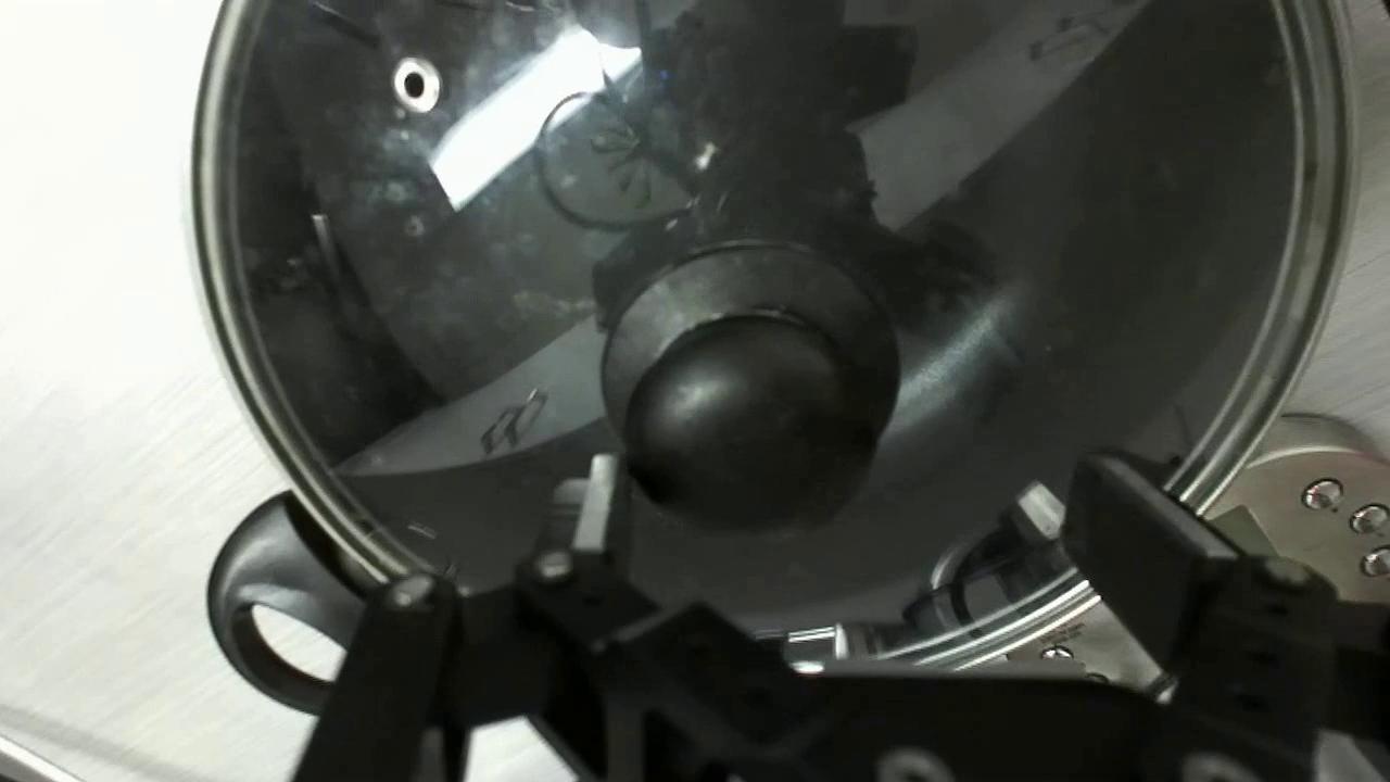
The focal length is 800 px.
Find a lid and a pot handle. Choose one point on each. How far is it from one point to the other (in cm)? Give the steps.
Lid: pixel (760, 294), depth ≈ 15.5 cm
Pot handle: pixel (273, 571), depth ≈ 19.9 cm
Difference across the image ≈ 13.4 cm
Depth difference = 19.9 − 15.5 = 4.4 cm
Distance = √(difference across the image² + depth difference²) = √(13.4² + 4.4²) = 14.1 cm
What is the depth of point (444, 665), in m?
0.10
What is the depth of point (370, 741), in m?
0.08
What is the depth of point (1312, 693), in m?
0.09
